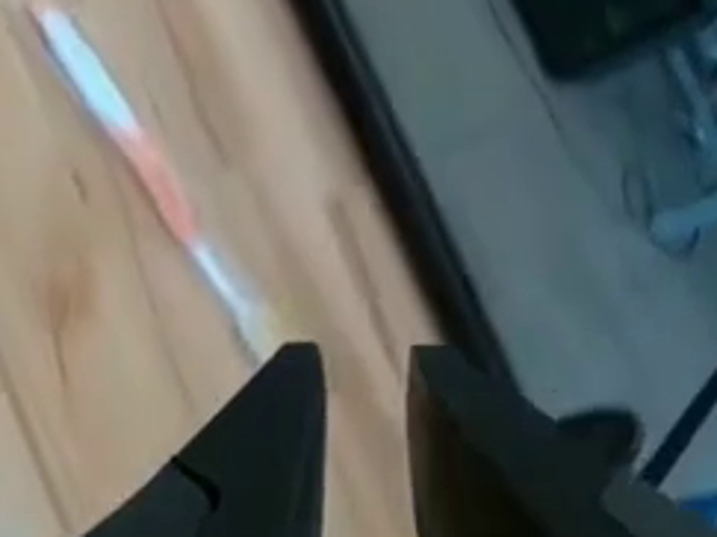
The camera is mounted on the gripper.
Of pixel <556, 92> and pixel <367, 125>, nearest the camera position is pixel <367, 125>.
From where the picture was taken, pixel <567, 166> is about 2.61 m away.
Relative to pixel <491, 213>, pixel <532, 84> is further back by 0.37 m.
